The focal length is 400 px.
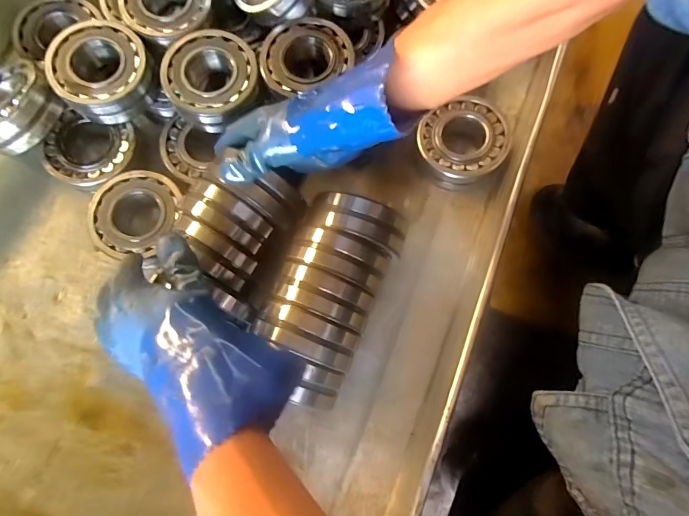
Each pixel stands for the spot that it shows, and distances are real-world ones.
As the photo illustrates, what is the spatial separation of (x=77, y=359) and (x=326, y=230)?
35.1 cm

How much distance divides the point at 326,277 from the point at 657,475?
0.282m

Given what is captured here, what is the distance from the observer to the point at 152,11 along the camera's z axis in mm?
507

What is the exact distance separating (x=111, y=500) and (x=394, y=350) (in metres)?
0.367

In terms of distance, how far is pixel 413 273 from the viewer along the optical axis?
20.72 inches

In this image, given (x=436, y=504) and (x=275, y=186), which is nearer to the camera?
(x=275, y=186)

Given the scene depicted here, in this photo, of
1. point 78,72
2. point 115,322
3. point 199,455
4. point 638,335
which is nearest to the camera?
point 638,335

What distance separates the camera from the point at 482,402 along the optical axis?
61.5 centimetres

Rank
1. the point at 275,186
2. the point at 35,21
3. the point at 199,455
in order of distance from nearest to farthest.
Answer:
the point at 199,455
the point at 275,186
the point at 35,21

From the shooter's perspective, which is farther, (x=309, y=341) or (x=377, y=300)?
(x=377, y=300)

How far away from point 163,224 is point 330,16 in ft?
1.140

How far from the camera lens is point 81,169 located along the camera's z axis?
0.500 m

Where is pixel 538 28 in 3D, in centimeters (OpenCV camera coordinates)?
(14.6, -17.2, 29.8)

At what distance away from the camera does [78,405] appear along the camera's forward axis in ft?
1.555

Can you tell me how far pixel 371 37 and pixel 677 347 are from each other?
522 mm

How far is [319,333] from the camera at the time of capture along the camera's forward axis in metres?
0.387

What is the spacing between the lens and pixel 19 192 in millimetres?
524

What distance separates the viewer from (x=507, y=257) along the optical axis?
2.133 ft

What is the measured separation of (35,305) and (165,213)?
0.673 feet

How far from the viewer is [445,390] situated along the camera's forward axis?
0.498m

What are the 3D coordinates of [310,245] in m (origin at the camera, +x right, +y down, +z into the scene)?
(-0.035, -0.013, 0.413)

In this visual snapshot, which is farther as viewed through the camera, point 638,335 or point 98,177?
point 98,177

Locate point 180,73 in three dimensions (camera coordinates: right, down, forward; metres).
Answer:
(-0.200, -0.225, 0.484)
